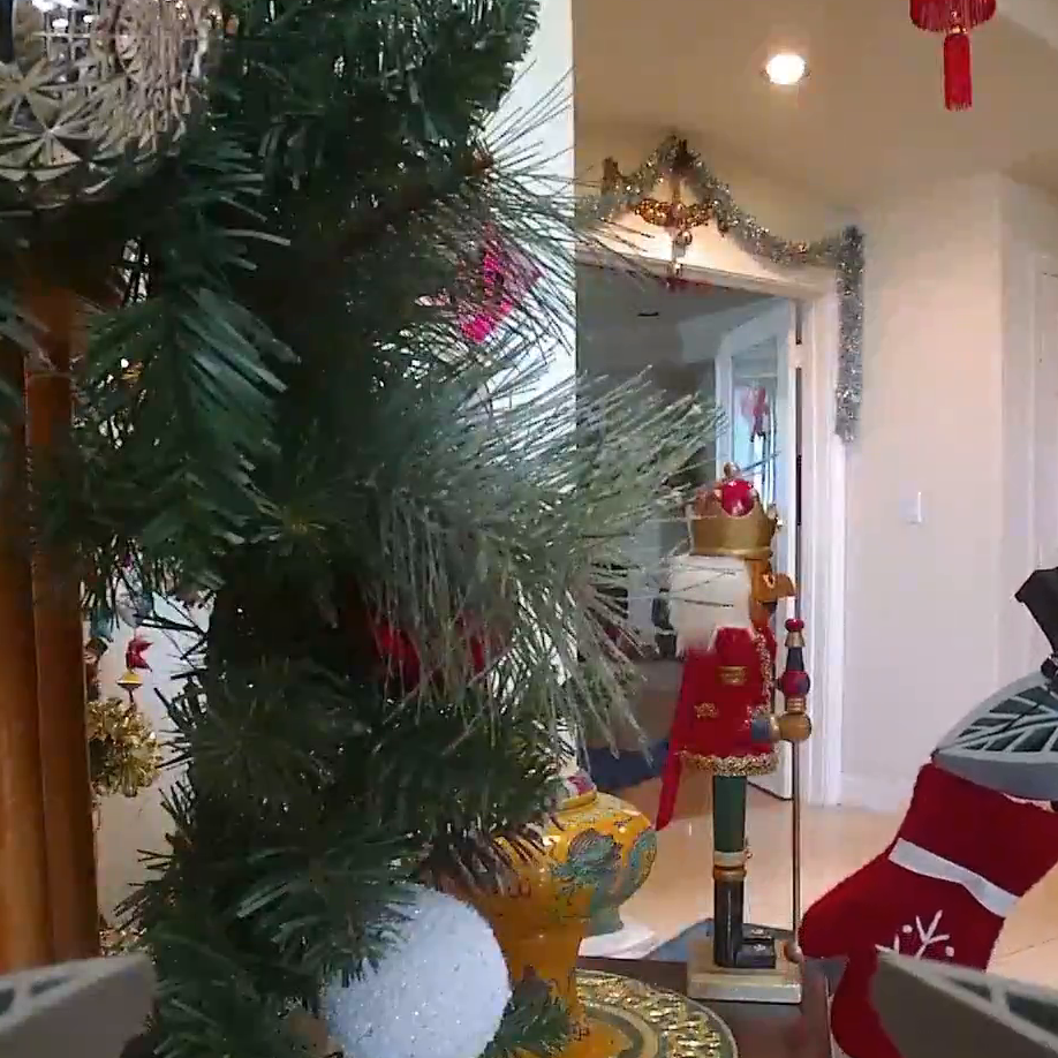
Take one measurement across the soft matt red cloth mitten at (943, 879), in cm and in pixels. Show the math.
Physical span ~ 11.0 cm
Edges: (831, 1020), (1010, 797)
Span in the image = sqrt((1010 - 831)**2 + (1020 - 797)**2) = 286 px
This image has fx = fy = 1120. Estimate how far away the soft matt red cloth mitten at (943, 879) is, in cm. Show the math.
Distance from the camera = focal length * physical span / span in the image = 1120 * 11.0 / 286 = 43.1 cm
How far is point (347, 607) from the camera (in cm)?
34.2
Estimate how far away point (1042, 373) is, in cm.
372.7
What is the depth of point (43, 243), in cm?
26.5
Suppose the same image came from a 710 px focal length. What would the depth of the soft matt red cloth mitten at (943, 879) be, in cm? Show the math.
Distance from the camera = focal length * physical span / span in the image = 710 * 11.0 / 286 = 27.3 cm
